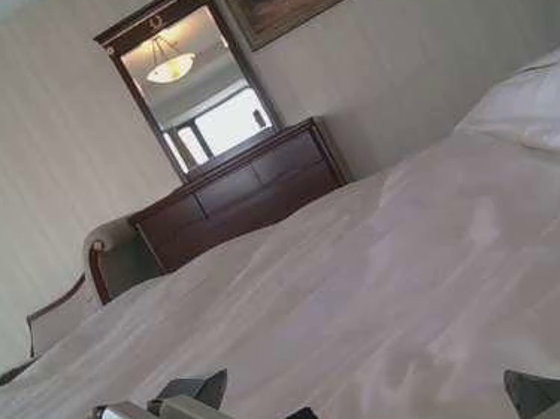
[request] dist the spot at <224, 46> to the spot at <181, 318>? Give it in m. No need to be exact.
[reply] About 2.83 meters, straight-line.
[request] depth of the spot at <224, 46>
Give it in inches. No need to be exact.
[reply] Roughly 137 inches from the viewpoint.
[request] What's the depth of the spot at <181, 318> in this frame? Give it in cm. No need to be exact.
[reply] 88 centimeters, roughly.
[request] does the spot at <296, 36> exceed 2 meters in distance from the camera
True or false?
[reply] True
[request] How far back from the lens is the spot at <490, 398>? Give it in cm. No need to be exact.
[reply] Looks like 27 centimeters.
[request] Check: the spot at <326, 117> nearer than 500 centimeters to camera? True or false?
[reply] True
